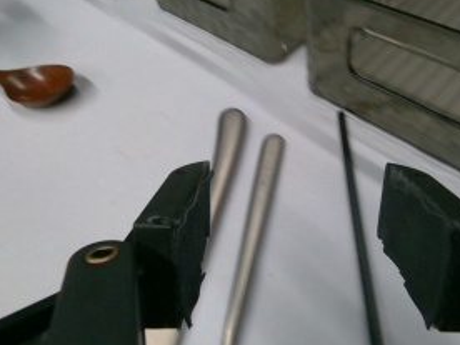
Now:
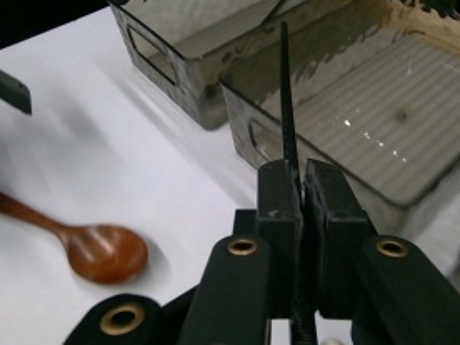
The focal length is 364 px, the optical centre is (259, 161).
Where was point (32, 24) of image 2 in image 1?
out of view
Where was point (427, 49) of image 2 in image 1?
out of view
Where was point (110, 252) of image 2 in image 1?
[42, 79]
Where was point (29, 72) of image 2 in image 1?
out of view
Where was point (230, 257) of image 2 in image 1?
on the gripper
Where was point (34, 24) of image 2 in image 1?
out of view
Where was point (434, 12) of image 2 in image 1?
out of view
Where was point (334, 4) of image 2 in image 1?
out of view
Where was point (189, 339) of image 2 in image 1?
on the gripper
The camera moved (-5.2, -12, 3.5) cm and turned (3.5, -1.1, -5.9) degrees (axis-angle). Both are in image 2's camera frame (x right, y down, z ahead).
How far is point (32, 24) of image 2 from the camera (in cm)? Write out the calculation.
In image 1: out of view, so can't triangulate
Depth by eye ~ 51.7 cm
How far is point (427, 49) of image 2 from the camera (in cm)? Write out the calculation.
In image 1: out of view, so can't triangulate
Depth by eye ~ 37.4 cm
